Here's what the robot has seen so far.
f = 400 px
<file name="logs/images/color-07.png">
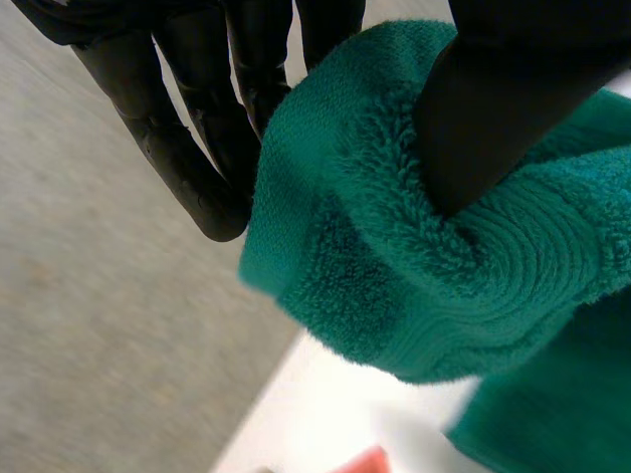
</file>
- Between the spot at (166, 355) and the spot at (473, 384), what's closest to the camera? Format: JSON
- {"answer": "spot at (473, 384)"}
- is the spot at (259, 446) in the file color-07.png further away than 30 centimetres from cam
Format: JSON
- {"answer": true}
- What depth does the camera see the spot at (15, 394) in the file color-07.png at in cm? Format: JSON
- {"answer_cm": 56.1}
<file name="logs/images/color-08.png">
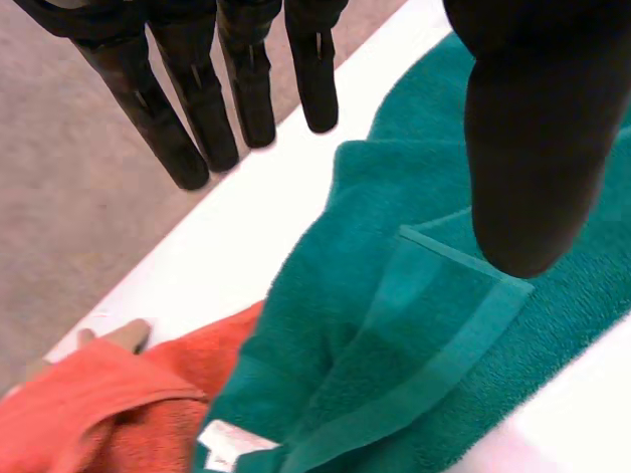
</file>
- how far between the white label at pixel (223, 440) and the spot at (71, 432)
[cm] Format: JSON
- {"answer_cm": 8.5}
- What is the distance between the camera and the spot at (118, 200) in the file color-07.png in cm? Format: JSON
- {"answer_cm": 61.8}
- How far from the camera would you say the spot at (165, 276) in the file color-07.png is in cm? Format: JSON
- {"answer_cm": 64.1}
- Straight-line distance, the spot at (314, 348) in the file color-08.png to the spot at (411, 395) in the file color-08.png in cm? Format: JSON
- {"answer_cm": 8.2}
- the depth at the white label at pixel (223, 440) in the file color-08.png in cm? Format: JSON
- {"answer_cm": 23.4}
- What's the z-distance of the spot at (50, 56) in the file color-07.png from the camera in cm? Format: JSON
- {"answer_cm": 59.1}
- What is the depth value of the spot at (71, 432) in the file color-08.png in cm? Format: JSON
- {"answer_cm": 22.2}
